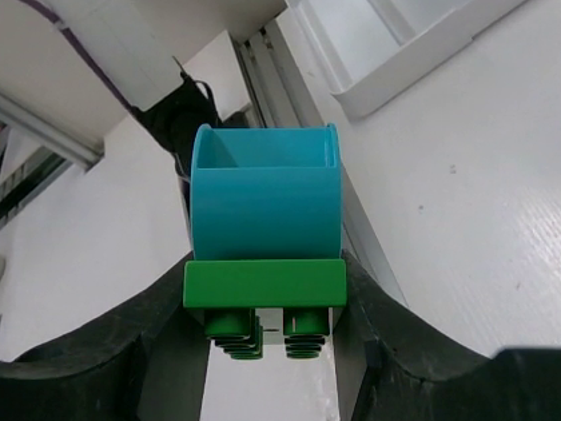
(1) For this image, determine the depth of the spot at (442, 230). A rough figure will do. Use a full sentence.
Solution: Relative to the camera, the spot at (442, 230) sits at a depth of 41 centimeters.
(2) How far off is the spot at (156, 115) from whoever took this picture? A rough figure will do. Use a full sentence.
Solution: Measured from the camera, the spot at (156, 115) is 47 centimeters away.
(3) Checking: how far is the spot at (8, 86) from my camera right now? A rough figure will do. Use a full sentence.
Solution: The camera is separated from the spot at (8, 86) by 75 centimeters.
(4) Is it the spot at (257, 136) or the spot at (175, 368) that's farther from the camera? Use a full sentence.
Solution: Between the spot at (257, 136) and the spot at (175, 368), the more distant from the lens is the spot at (257, 136).
